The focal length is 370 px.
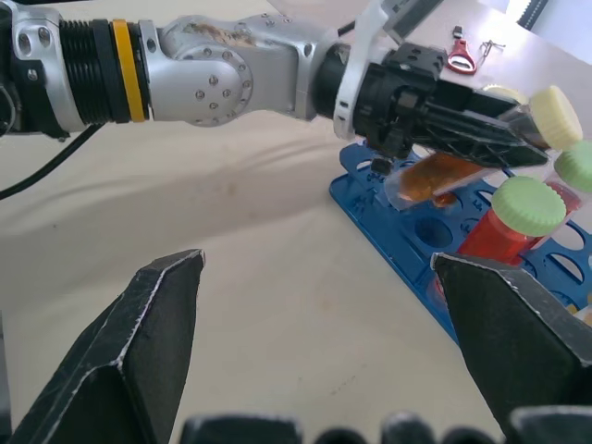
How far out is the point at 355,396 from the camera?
8.93 inches

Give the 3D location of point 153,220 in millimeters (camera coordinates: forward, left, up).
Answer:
(291, 111, 1)

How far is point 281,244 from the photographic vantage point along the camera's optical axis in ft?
0.962

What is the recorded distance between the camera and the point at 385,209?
0.278m

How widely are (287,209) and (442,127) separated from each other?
0.149m

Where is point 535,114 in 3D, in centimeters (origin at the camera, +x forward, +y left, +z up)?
(19.0, -12.8, 5.7)

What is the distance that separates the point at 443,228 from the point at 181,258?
23.2 cm

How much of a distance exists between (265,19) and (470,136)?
140mm

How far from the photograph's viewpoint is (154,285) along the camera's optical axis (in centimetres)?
7.0

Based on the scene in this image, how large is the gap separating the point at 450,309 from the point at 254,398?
16.3 centimetres

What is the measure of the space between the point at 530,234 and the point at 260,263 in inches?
6.94

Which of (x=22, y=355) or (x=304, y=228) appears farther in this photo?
(x=304, y=228)

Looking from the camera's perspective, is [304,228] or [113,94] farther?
[304,228]

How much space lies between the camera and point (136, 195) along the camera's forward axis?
304 millimetres

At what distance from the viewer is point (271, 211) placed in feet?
1.026

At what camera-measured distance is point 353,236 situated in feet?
1.011

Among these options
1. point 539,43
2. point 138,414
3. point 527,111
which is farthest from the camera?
point 539,43

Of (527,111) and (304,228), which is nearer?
(527,111)

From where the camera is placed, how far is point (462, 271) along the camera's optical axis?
0.289 feet

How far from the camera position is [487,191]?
0.293 m

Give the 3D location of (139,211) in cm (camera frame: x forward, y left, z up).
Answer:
(29.5, 12.3, 0.9)

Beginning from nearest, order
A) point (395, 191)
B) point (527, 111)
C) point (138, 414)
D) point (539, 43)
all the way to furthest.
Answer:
point (138, 414) < point (527, 111) < point (395, 191) < point (539, 43)

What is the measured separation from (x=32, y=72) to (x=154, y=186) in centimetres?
13.6
